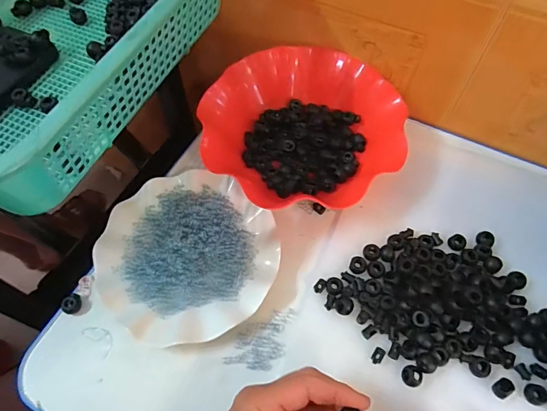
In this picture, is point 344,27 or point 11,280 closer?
point 344,27

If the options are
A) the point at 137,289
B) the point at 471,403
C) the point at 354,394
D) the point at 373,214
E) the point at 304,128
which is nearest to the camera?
the point at 354,394

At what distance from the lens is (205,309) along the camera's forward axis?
0.389 meters

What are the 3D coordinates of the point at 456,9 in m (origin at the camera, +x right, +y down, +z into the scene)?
(0.181, -0.193, 0.395)

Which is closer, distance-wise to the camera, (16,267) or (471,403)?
(471,403)

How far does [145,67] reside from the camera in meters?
0.362

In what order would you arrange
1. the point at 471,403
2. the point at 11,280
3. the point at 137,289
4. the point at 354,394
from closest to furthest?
the point at 354,394 < the point at 471,403 < the point at 137,289 < the point at 11,280

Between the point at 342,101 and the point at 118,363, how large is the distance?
0.385 meters

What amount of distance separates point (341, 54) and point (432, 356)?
34.7 centimetres

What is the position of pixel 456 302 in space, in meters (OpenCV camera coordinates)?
(0.168, 0.090, 0.369)

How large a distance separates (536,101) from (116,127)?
430 mm

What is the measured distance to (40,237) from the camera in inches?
37.11

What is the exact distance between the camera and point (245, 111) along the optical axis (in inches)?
19.77

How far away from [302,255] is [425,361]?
15.3 cm

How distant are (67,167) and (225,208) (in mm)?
163

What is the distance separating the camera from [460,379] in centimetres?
35.5

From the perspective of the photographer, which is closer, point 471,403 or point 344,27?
point 471,403

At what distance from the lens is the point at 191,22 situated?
40.6 cm

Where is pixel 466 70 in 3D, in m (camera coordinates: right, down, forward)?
(0.212, -0.149, 0.440)

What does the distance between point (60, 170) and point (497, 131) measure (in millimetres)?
472

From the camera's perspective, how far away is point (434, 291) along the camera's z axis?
377mm

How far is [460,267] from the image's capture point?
39.8cm

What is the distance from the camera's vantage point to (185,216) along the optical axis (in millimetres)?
425
